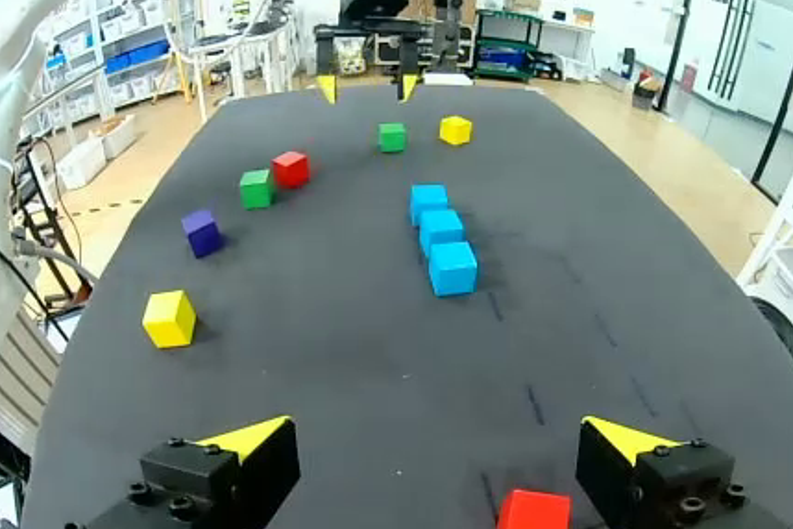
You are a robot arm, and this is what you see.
Prompt: Mirror the photo across its vertical centre line. From the yellow cube at (170,317), which way is the blue cube at (453,261) now, right or left?
Response: left

Prompt: Would pushing the red cube at (533,522) to the right, as seen from the camera, move it toward the yellow cube at (170,317)?
Response: no

Prompt: A sideways reach starts at the red cube at (533,522) and ends at the green cube at (257,187). Which image direction is that, left or right?
Response: left

Prompt: If the blue cube at (453,261) were moved slightly leftward in the frame, would it get farther from the green cube at (257,187) in the image?
Response: no

Prompt: With only the camera's flash as light, would the red cube at (533,522) receive more flash light than the green cube at (257,187)?
Response: yes

Prompt: Would an on-camera flash light the purple cube at (204,233) more strongly than the red cube at (533,522)?
Response: no

